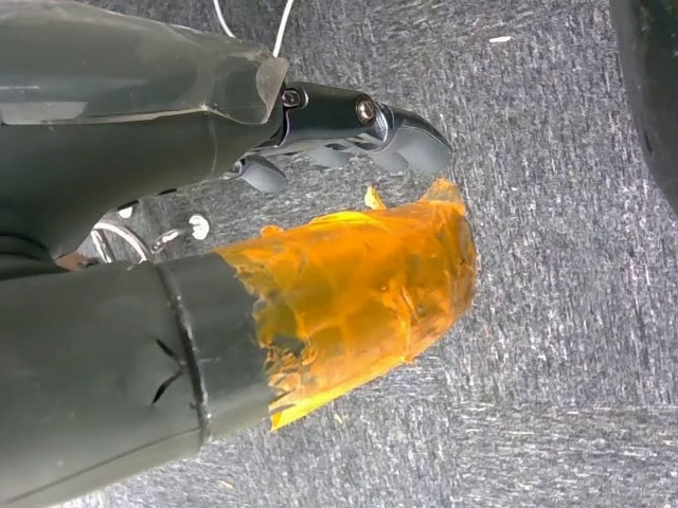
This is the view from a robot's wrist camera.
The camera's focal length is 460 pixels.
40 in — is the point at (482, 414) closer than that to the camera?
Yep
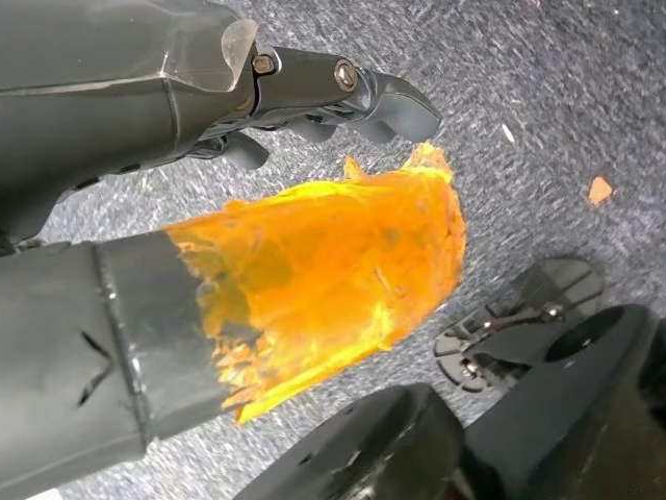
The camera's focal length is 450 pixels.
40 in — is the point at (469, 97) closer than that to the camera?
Yep
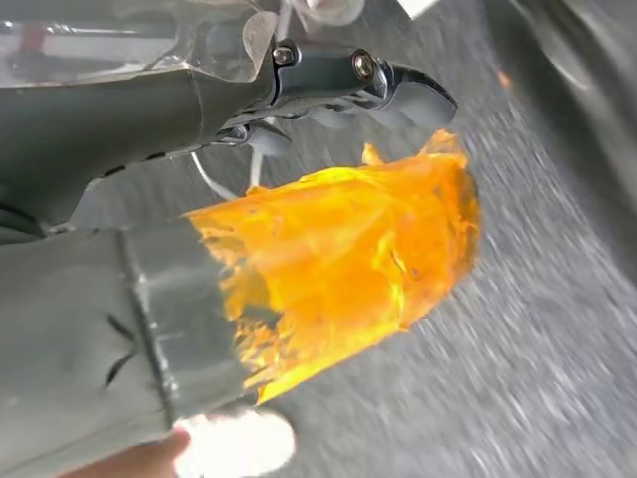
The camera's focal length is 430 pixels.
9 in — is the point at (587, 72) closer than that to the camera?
Nope
